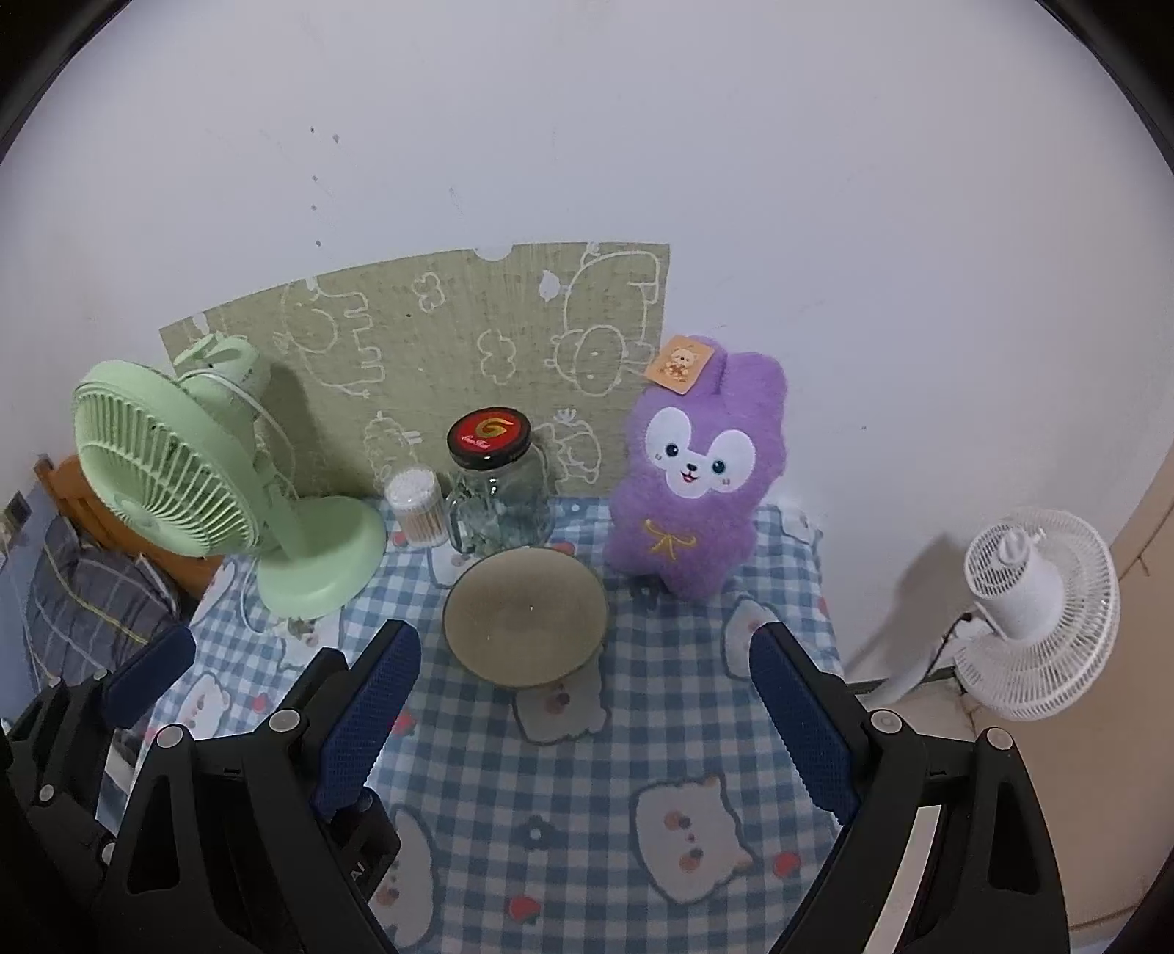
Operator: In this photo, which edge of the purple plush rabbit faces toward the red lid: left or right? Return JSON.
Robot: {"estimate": "left"}
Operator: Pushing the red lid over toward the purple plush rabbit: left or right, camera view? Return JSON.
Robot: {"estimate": "right"}
